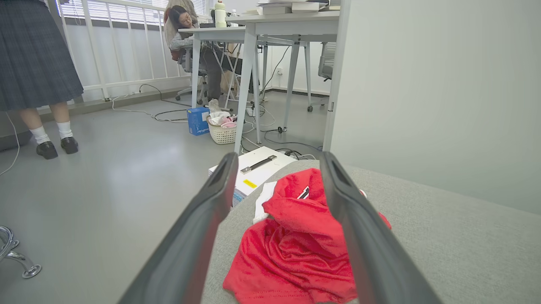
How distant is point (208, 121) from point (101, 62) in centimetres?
166.7

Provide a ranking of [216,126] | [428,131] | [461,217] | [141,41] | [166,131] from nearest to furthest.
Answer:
1. [461,217]
2. [428,131]
3. [216,126]
4. [166,131]
5. [141,41]

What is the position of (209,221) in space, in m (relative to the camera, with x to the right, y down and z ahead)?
(-0.021, 0.026, 0.070)

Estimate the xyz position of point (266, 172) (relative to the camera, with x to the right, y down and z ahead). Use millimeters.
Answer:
(-17, 113, 839)

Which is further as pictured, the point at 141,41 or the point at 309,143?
the point at 141,41

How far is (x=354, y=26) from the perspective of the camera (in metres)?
0.60

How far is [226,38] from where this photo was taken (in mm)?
1229

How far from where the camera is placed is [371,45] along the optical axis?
59.4cm

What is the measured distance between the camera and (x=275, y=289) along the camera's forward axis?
230mm

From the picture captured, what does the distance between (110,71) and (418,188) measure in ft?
9.52

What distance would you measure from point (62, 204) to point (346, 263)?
1.26 meters

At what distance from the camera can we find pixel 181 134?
1.67 m

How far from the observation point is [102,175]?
114.1 cm

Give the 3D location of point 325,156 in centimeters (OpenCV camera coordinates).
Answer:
(2.7, 0.6, 10.1)

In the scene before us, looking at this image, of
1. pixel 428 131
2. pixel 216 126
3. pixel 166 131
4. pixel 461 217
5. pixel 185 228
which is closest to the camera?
pixel 185 228

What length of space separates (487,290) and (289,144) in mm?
1301

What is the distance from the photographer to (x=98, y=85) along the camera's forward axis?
2.17 meters

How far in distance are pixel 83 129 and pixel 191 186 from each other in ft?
4.98

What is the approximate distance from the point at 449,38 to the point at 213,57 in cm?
214.2

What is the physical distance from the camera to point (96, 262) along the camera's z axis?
66.5 centimetres

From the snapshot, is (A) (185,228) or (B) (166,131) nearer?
(A) (185,228)

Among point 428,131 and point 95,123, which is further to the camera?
point 95,123

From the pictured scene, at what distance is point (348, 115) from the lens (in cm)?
70.8
